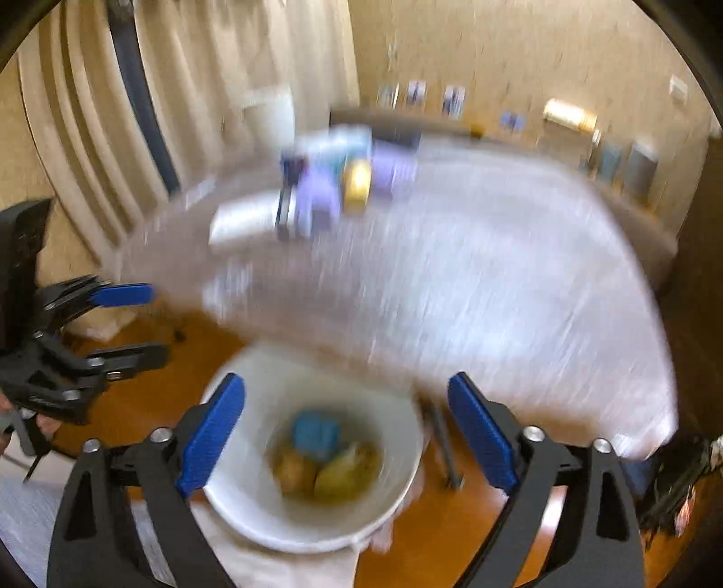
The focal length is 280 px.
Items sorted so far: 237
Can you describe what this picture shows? A blurry view past black gripper fingers with blue pads shows a white bowl holding a few items below a table with assorted small objects on it.
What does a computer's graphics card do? It produces the images that are shown on the screen.
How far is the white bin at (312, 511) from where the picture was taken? Its depth is about 331mm.
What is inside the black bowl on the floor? The bowl is white, not black.
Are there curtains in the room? Yes, at the left.
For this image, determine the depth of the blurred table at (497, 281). The blurred table at (497, 281) sits about 186mm away.
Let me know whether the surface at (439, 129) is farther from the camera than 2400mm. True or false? false
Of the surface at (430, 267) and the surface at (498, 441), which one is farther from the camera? The surface at (430, 267).
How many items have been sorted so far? 237 items
